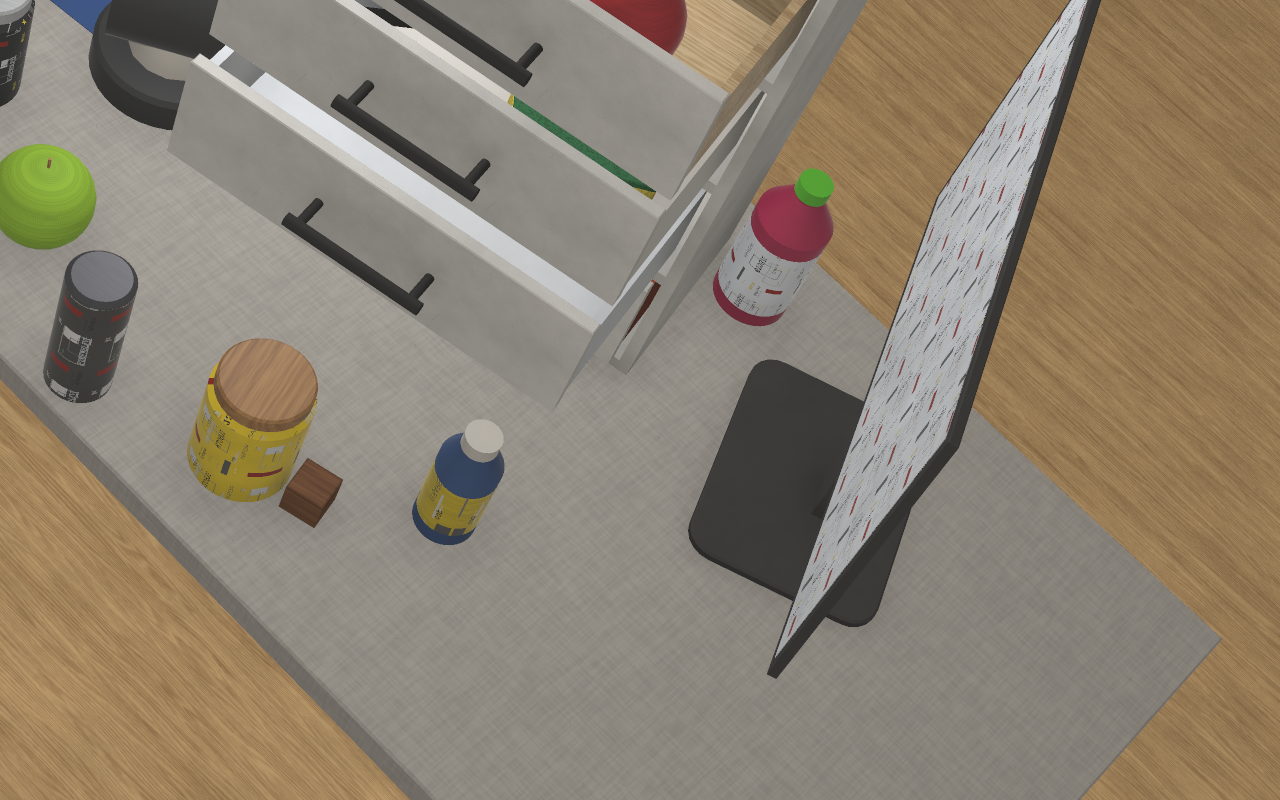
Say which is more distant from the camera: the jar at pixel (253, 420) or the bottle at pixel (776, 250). bottle
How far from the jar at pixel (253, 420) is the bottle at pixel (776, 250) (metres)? 0.50
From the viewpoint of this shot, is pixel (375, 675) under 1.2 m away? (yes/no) no
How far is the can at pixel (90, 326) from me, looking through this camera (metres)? 1.81
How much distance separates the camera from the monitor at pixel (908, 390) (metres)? 1.80
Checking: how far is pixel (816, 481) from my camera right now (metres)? 2.07
